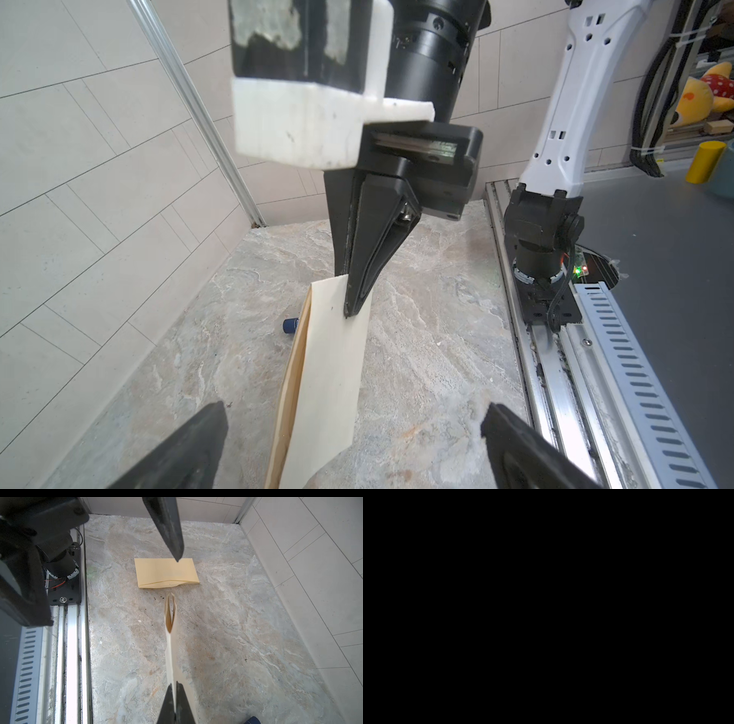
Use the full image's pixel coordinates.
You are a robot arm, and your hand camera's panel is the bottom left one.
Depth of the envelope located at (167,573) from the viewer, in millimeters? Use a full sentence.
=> The envelope located at (167,573) is at a depth of 451 mm.
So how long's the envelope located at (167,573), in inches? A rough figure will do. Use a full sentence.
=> In the real world, the longest dimension of the envelope located at (167,573) is about 9 in.
